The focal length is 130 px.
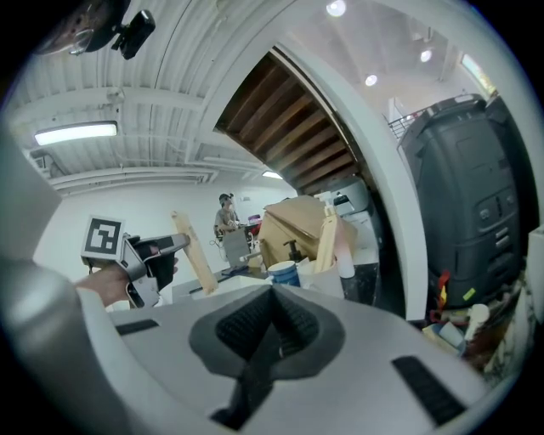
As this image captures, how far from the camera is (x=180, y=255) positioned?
195.5 cm

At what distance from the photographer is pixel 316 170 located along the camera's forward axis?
7.125ft

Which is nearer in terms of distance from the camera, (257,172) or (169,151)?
(169,151)

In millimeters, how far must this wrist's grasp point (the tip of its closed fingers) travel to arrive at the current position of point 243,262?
1115

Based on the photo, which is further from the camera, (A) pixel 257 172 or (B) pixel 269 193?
(B) pixel 269 193

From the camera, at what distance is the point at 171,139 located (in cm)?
151.2

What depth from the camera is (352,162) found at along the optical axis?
180.6 cm

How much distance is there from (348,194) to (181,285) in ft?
5.27

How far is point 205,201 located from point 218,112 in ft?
5.78

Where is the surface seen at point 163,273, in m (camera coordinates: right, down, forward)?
(-0.210, 0.105, 0.189)

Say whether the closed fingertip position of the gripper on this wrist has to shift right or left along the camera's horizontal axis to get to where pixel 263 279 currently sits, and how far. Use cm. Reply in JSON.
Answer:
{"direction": "left", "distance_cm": 3.9}

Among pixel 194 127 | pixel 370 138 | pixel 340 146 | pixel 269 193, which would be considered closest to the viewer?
pixel 370 138

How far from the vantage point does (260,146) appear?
6.061 feet

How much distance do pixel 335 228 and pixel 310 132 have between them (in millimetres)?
1853

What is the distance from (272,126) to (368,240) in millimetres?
1820

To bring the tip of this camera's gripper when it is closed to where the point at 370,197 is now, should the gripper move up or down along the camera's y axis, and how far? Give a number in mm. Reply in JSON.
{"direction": "up", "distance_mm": 283}

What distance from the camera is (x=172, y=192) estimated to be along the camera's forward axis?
2.09 metres

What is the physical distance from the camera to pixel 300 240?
50.8 centimetres

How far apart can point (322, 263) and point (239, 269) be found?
683 mm

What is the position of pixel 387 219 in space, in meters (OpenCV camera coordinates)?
(1.406, 0.008, 1.279)

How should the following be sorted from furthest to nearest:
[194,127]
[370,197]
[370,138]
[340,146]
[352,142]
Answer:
[352,142], [340,146], [194,127], [370,197], [370,138]

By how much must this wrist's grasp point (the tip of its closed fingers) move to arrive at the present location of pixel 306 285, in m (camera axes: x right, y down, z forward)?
(0.069, 0.072, 0.115)

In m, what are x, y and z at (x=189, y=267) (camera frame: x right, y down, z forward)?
(-1.530, 0.877, 2.003)

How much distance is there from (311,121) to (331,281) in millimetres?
1898

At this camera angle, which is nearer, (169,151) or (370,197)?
(370,197)

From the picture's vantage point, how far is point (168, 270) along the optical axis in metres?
0.20

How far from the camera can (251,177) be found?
338.7 cm
